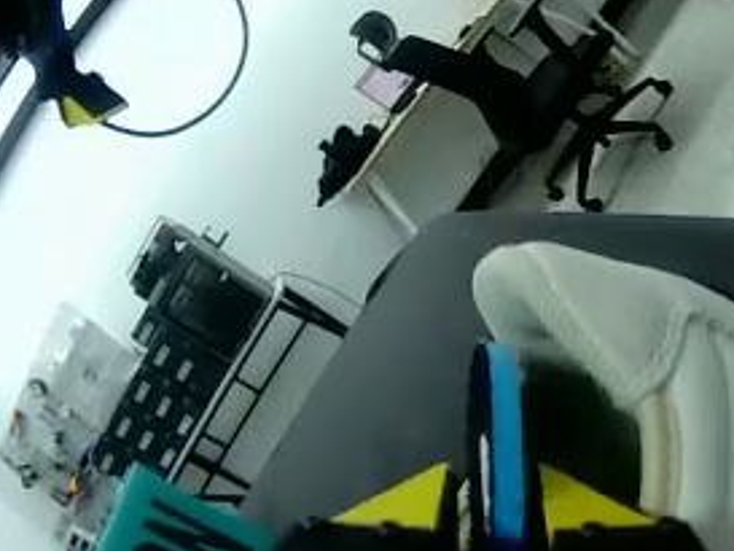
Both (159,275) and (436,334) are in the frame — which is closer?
(436,334)

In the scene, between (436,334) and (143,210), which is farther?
(143,210)

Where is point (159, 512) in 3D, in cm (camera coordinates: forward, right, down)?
(44.9, -19.2, 20.5)

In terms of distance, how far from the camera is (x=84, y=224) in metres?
2.894

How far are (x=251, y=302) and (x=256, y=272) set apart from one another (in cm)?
42.6

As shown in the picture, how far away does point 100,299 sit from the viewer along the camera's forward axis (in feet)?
9.685

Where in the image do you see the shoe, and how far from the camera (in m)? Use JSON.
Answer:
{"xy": [703, 401], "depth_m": 0.093}

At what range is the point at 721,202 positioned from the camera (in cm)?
134.2

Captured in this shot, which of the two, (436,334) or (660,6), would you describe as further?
(660,6)

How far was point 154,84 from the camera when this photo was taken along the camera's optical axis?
2838 millimetres

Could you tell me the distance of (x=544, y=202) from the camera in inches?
94.47

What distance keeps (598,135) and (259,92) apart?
5.839 feet

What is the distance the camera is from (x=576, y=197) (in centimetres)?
208.3

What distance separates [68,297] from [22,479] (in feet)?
4.407

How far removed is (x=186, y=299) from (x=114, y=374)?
575 millimetres

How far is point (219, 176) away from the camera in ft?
9.607

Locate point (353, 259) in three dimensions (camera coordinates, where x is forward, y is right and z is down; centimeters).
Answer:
(308.1, -7.4, -8.7)

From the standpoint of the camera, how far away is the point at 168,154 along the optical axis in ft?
9.476
